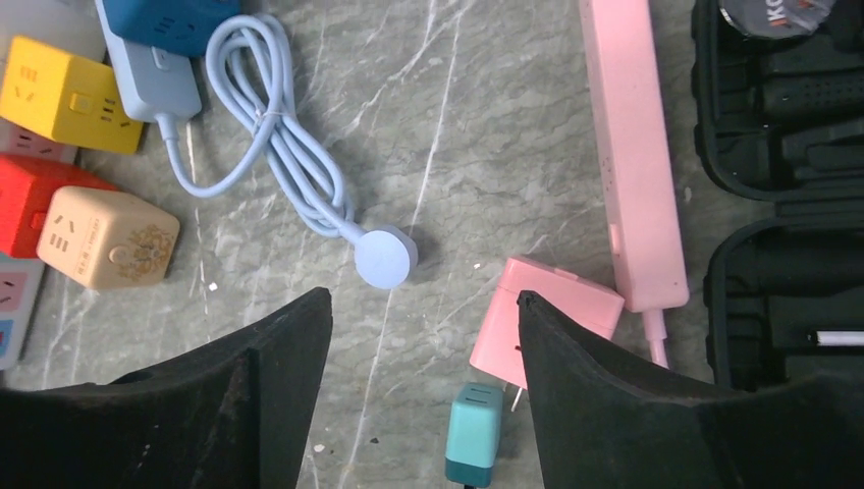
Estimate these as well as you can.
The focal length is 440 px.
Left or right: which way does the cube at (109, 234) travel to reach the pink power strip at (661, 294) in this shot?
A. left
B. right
B. right
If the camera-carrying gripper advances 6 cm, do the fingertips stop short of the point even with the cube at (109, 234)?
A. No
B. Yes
B. Yes
